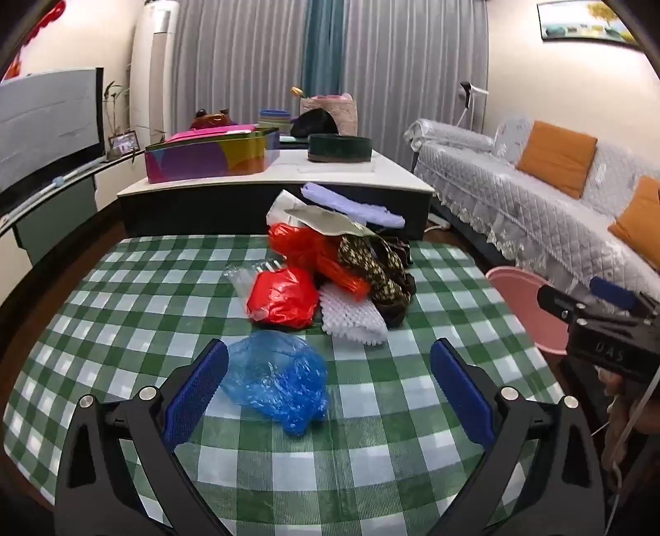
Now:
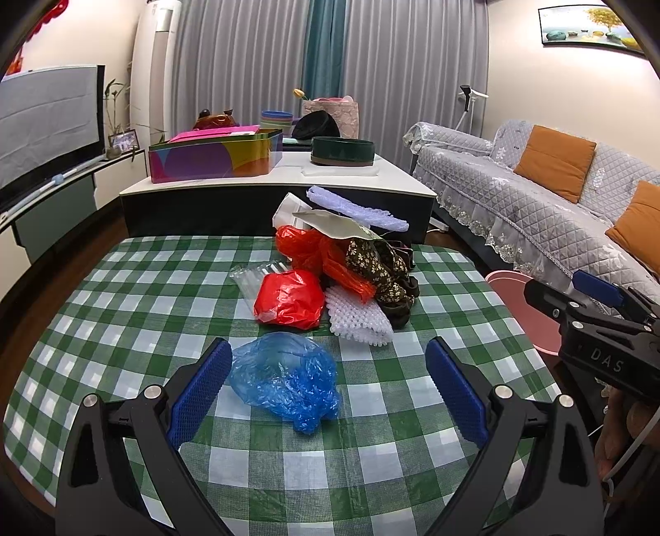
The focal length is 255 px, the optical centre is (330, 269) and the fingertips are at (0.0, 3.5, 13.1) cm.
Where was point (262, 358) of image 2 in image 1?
[251, 357]
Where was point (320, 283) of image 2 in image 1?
[314, 281]
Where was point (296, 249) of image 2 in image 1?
[289, 247]
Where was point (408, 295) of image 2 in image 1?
[403, 292]
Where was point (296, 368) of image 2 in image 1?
[286, 367]
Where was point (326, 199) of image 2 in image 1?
[320, 195]
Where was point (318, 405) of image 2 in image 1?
[306, 406]
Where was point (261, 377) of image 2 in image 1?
[250, 376]
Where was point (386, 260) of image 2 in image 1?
[381, 257]
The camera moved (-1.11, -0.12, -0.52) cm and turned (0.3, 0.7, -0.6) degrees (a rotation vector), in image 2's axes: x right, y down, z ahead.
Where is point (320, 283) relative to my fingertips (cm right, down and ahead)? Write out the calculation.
In image 1: (314, 281)
Lens distortion: small
With the camera's turn undone = (314, 281) rotated by (-0.3, -0.7, 0.6) degrees = (311, 282)
Parallax in x = 311 - 320 = -9 px, too small to triangulate
Estimated depth ≈ 30.1 cm
Right of the camera ≈ -1.1 cm
Down from the camera ≈ 1.8 cm
From the fingertips = (right, down, depth) - fingertips = (-1.1, 1.8, 30.1) - (0.0, 3.5, 13.1) = (-1.1, -1.7, 17.0) cm
Between the fingers? no
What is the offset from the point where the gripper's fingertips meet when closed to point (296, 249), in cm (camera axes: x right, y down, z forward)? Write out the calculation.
In image 1: (289, 247)
Lens distortion: small
With the camera's turn undone = (289, 247) rotated by (-0.3, -0.7, 0.6) degrees = (286, 248)
Parallax in x = 286 - 296 = -10 px
Pixels from centre = 286 - 330 = -44 px
Depth = (focal length · move right - pixels from centre · move ahead) / parallax = (255 · (-1.11) - (-44) · (-0.52)) / (-10) = (-283.05 - 22.88) / (-10) = -305.93 / (-10) = 30.6 cm
Right of the camera = (x - centre x) · depth / focal length = (296 - 330) · 30.6 / 255 = -4.1 cm
Down from the camera = (y - centre y) · depth / focal length = (249 - 269) · 30.6 / 255 = -2.4 cm
From the fingertips = (right, down, depth) - fingertips = (-4.1, -2.4, 30.6) - (0.0, 3.5, 13.1) = (-4.1, -5.9, 17.5) cm
Between the fingers? no
